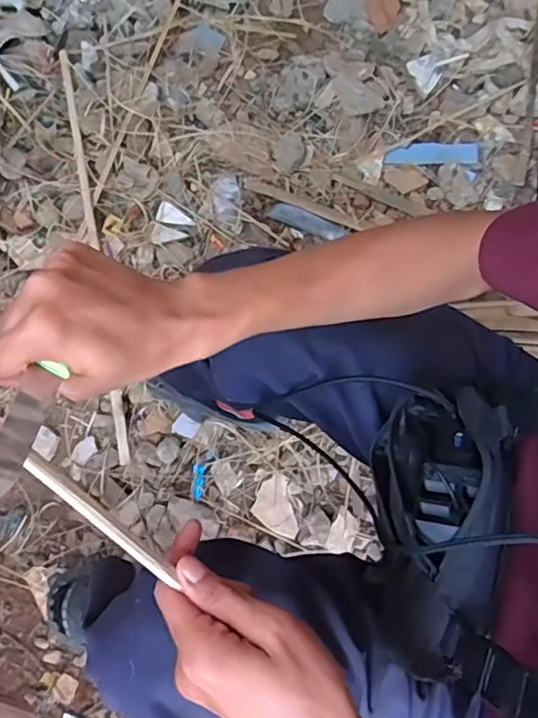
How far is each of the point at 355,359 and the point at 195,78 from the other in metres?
0.951

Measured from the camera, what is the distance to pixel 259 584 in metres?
0.477

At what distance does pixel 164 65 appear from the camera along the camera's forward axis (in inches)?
46.49

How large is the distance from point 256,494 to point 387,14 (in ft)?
3.467

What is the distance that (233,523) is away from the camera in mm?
987

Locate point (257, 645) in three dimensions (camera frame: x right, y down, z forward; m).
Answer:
(-0.007, 0.159, 0.312)

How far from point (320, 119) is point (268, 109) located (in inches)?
4.51

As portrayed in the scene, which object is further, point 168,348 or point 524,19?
point 524,19

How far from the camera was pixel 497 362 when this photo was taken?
0.604 metres

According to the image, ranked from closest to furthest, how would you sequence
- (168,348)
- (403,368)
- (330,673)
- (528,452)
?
(330,673)
(168,348)
(528,452)
(403,368)

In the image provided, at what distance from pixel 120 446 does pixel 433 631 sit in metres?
0.708

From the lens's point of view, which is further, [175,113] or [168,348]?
[175,113]

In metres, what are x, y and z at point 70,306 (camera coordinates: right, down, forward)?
(-0.111, -0.029, 0.313)

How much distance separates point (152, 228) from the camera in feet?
3.633

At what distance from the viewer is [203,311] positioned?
363 mm

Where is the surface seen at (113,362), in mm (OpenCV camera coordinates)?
(-91, 2, 332)

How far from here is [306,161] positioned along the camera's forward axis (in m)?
1.145

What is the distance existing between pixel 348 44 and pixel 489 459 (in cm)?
105.5

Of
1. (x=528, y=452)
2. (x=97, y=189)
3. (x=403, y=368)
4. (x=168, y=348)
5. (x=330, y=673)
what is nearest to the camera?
(x=330, y=673)

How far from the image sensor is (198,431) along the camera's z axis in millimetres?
1010

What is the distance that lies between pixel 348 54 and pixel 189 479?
3.030ft

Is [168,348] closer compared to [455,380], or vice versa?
[168,348]

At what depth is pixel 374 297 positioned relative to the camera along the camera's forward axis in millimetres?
437
